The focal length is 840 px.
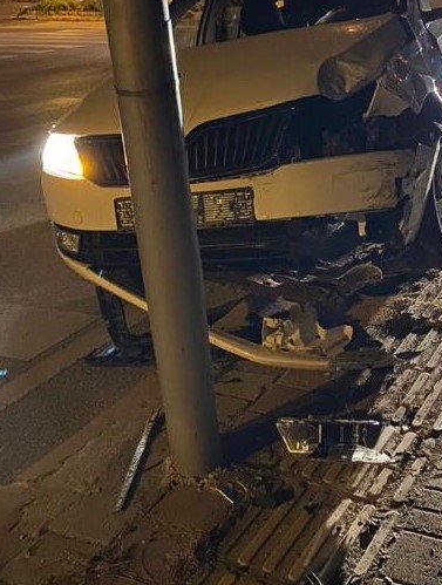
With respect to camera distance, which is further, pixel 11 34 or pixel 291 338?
pixel 11 34

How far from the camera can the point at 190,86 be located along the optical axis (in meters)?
4.31

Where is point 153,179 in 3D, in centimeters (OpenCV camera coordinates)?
(-21, -36, 267)

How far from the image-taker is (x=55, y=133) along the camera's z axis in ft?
14.8

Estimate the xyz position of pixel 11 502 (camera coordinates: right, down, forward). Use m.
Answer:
(-0.77, 0.76, 3.27)

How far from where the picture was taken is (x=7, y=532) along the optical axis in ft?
10.2

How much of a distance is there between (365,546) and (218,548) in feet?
1.57

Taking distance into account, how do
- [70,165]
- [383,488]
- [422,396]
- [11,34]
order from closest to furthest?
[383,488], [422,396], [70,165], [11,34]

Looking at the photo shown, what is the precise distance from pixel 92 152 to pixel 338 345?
1555 mm

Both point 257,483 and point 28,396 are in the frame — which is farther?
point 28,396

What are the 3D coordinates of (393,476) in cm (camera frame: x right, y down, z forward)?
(63, 66, 310)

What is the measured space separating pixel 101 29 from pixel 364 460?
2606 centimetres

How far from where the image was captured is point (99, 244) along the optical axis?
13.9 ft

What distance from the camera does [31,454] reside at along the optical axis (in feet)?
11.8

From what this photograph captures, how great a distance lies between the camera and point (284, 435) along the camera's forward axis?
3.38 meters

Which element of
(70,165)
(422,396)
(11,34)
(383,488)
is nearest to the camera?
(383,488)

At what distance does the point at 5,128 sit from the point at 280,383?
7.70 metres

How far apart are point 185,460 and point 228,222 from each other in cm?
126

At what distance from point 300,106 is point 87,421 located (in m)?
1.80

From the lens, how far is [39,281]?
18.1 feet

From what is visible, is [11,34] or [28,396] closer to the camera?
[28,396]

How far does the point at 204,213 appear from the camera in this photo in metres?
4.00

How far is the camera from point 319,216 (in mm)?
3952
